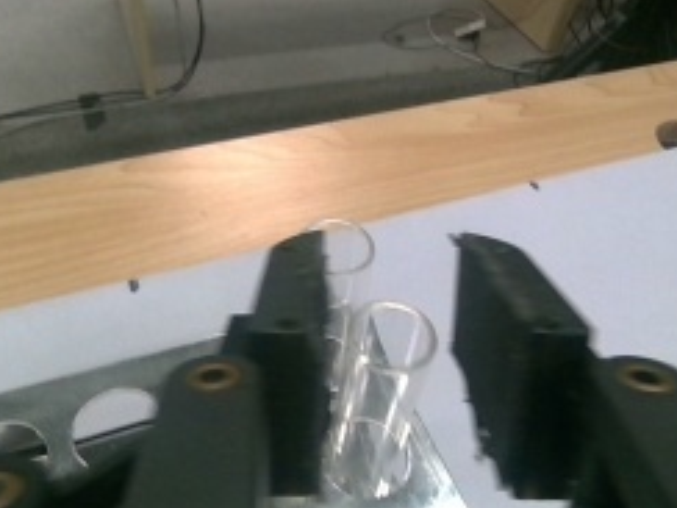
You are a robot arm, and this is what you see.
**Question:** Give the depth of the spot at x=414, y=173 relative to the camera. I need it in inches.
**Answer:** 13.4

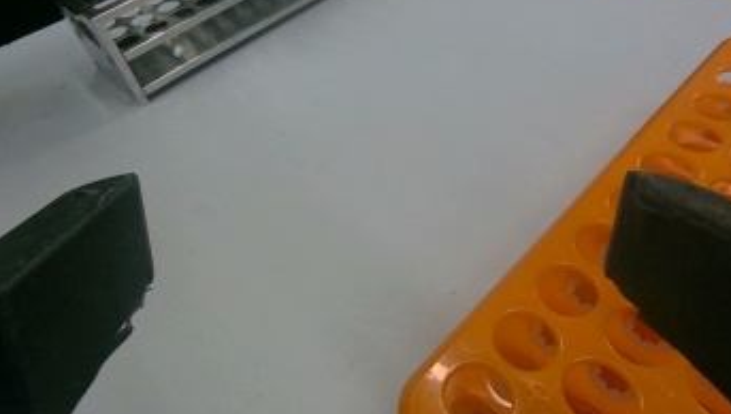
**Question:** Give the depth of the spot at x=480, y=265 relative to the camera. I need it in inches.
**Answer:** 8.5

